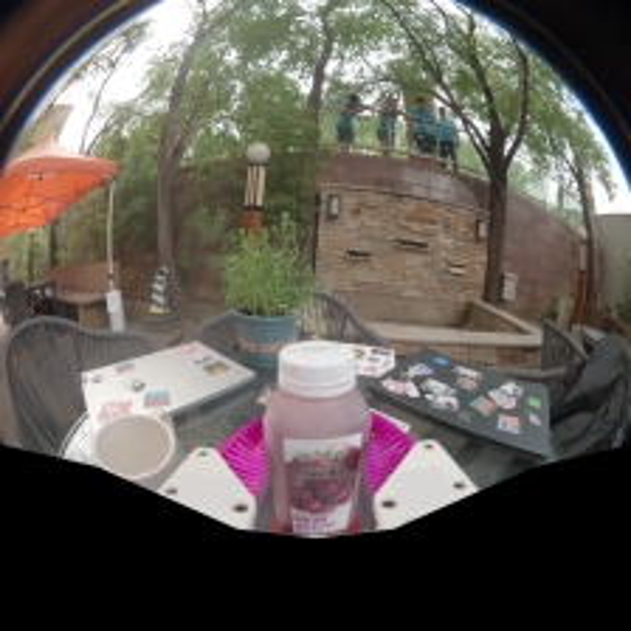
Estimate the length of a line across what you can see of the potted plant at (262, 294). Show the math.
Real span: about 17.9 cm
Opposite edges: (230, 304), (313, 279)
Apparent span = sqrt((313 - 230)^2 + (304 - 279)^2) = 87 px
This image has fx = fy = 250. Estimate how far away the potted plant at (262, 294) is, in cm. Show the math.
Depth = focal length * real span / apparent span = 250 * 17.9 / 87 = 51.4 cm
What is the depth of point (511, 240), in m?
2.90
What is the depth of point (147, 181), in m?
2.51
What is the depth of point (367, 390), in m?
0.42
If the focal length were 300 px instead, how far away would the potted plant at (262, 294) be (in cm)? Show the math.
Depth = focal length * real span / apparent span = 300 * 17.9 / 87 = 61.7 cm
